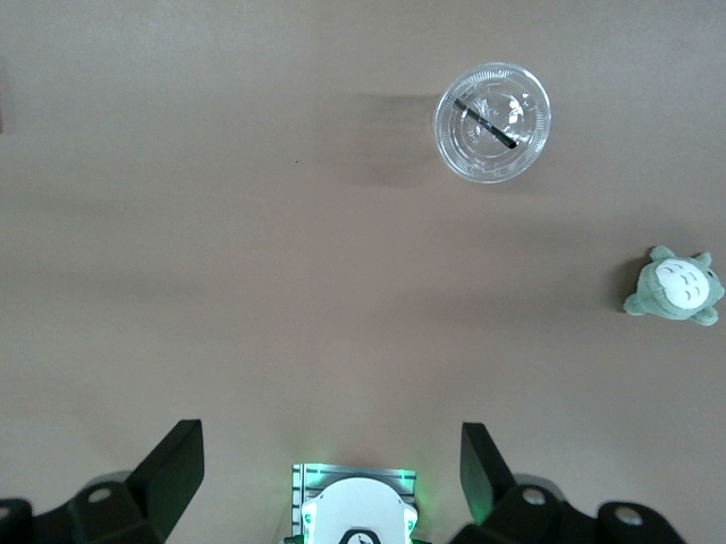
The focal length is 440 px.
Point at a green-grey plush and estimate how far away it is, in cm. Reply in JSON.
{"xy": [678, 288], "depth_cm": 50.6}
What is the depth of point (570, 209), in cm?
53.9
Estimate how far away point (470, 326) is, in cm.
59.9
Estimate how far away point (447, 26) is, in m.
0.469
